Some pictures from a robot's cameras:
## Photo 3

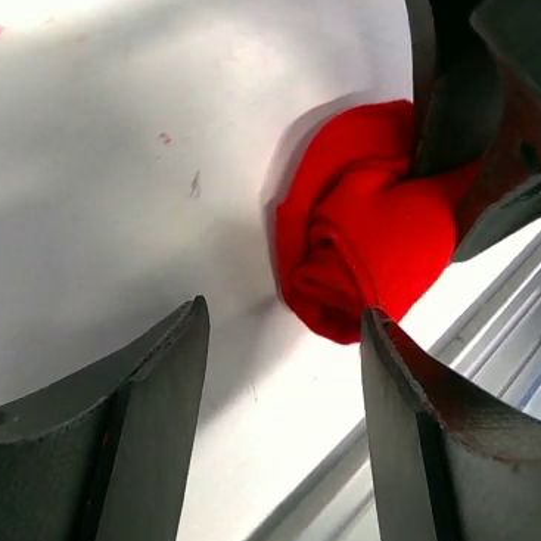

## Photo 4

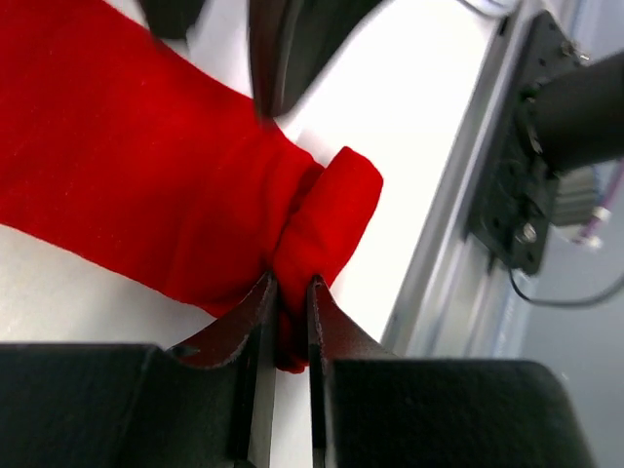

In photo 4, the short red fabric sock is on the left.
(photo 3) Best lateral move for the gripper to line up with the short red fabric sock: right.
